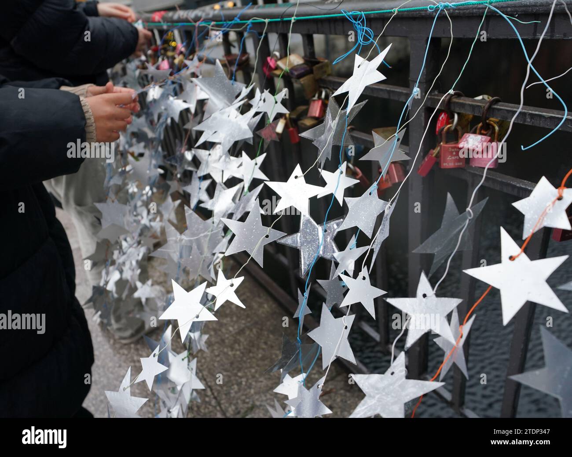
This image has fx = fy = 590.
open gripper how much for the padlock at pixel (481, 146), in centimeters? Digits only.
5.0
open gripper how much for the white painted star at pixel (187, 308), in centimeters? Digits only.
8.2
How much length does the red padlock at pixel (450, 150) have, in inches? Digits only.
2.3
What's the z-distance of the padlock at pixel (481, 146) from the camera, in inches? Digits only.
29.8
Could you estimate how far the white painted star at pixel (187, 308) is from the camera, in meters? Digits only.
0.773
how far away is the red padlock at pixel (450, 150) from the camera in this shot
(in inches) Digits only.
31.6
